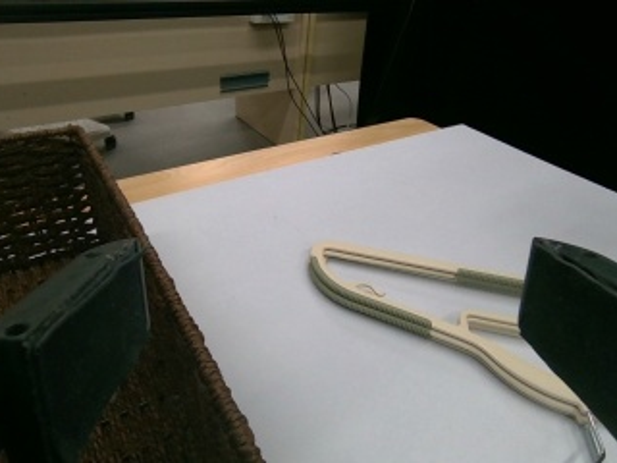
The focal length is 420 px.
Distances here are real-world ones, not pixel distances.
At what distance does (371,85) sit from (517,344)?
54.30 inches

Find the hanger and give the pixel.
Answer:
[407, 311]

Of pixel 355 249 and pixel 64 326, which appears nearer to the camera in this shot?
pixel 64 326

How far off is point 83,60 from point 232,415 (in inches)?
56.29

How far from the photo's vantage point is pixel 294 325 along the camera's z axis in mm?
337

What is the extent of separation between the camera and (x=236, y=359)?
0.997ft

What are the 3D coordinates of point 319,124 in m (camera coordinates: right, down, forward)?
(0.049, -0.509, 1.995)

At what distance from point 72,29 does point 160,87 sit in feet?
1.036

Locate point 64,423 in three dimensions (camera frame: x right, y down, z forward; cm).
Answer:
(-3.7, 2.9, 6.2)

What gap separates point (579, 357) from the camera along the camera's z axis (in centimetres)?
8.0

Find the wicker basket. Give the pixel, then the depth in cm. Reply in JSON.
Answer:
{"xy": [6, 222], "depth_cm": 32.6}

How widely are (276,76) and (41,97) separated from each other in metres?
0.846

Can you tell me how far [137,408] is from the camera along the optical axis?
0.258 m

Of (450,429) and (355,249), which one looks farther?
(355,249)

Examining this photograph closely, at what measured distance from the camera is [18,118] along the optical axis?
1.235 metres

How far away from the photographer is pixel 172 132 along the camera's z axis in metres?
2.017

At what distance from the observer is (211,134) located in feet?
6.697

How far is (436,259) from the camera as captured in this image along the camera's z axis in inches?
16.76

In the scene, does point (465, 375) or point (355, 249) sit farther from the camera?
point (355, 249)
